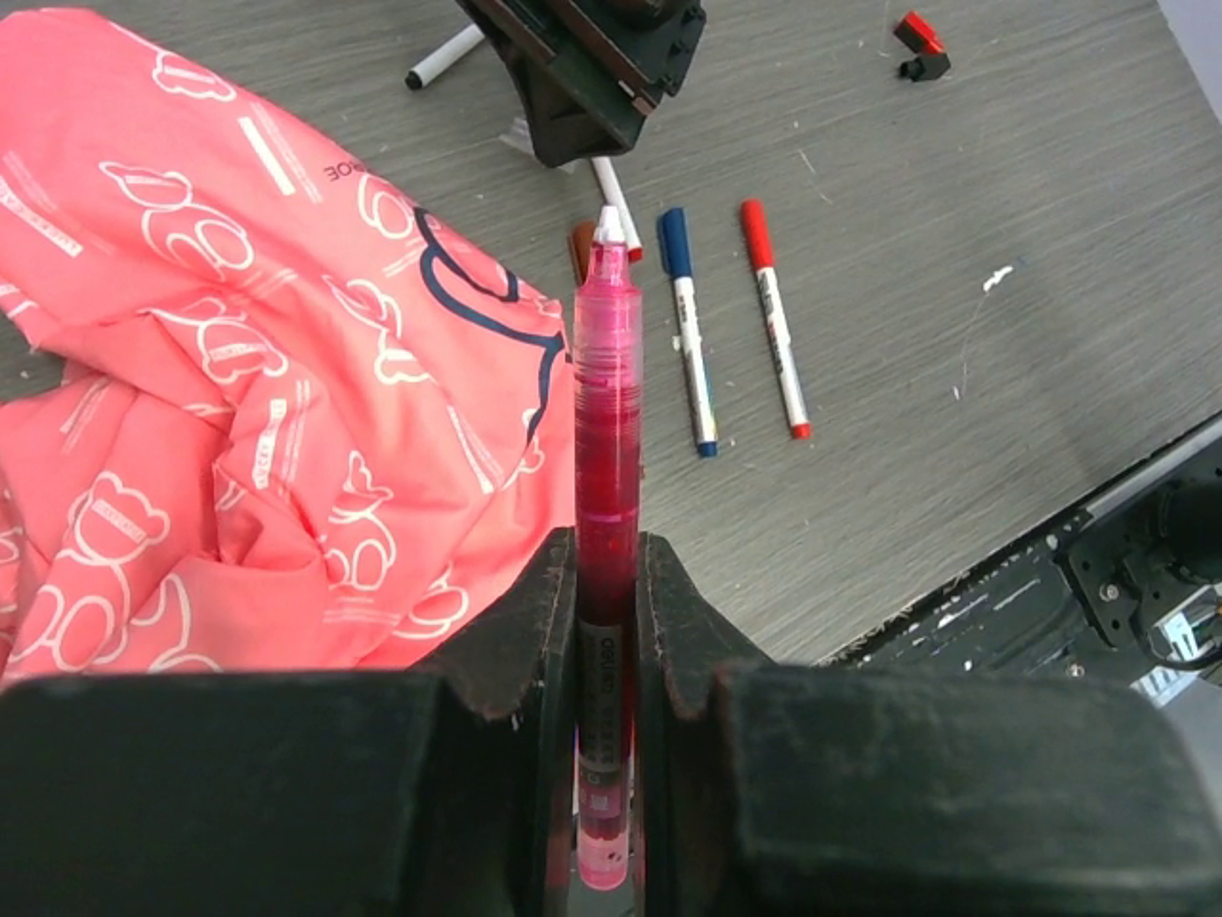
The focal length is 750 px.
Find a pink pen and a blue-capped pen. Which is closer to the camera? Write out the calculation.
Pink pen: at (608, 344), depth: about 10.1 cm
Blue-capped pen: at (673, 228), depth: about 41.6 cm
Comparison: 10.1 < 41.6
Closer: pink pen
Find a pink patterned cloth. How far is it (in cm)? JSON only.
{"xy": [298, 453], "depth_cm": 27.6}
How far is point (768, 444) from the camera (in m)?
0.420
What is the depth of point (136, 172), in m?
0.299
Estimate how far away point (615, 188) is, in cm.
41.0
